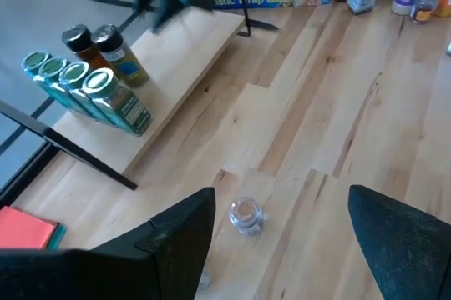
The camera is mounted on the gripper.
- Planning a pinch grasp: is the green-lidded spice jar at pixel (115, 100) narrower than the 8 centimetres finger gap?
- Yes.
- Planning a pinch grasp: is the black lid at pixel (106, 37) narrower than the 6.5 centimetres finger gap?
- Yes.
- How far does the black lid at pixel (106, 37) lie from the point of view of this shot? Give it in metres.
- Around 0.407 metres.
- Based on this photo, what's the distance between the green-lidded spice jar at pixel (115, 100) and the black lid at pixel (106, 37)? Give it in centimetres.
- Around 11.3 centimetres.
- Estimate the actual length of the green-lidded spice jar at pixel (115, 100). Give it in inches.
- Around 4.4 inches.
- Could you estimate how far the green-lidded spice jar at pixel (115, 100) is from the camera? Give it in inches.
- Around 14.7 inches.
